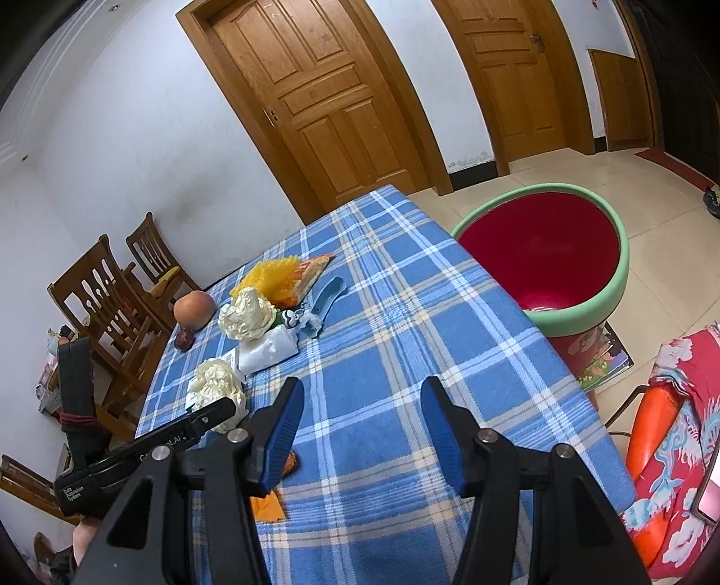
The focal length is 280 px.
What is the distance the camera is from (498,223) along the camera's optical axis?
0.373 m

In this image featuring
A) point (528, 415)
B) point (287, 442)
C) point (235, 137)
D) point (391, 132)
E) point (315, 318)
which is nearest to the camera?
point (287, 442)

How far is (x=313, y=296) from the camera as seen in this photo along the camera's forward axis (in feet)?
1.101

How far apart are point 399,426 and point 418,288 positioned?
0.136 m

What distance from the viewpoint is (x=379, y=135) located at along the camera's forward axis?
1549 millimetres

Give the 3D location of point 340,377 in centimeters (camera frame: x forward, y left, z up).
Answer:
(22.9, 1.7, -5.5)

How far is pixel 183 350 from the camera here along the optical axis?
413mm

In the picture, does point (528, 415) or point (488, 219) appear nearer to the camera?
point (528, 415)

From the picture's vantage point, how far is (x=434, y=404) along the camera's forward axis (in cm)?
10.1

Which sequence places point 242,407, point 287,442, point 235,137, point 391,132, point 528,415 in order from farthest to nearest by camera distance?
point 391,132 > point 235,137 > point 242,407 > point 528,415 > point 287,442

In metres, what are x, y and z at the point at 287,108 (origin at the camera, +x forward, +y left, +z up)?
(1.391, 0.475, 1.326)

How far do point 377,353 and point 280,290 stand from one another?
0.535 ft

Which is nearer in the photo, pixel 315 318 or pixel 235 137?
pixel 315 318

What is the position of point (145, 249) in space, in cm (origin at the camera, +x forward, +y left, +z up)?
(160.1, 165.2, 48.8)

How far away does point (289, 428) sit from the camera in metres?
0.094

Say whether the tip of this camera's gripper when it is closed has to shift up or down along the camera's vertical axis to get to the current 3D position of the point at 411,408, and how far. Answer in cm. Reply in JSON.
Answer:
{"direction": "down", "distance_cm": 2.9}

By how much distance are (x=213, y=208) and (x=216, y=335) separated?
1602 millimetres

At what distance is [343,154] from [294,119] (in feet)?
1.376

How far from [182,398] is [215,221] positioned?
169.8 centimetres

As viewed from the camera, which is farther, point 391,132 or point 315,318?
point 391,132

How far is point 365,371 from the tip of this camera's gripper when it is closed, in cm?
9.3

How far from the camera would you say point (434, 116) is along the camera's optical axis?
1274 millimetres

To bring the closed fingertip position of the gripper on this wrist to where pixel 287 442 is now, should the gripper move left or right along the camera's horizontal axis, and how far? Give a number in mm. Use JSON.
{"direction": "left", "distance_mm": 28}

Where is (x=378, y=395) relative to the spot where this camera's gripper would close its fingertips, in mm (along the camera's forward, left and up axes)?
(71, -12, -26)

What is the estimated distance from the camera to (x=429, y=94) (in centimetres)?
118.0

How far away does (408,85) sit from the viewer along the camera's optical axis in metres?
1.147

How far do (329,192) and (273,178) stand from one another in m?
0.450
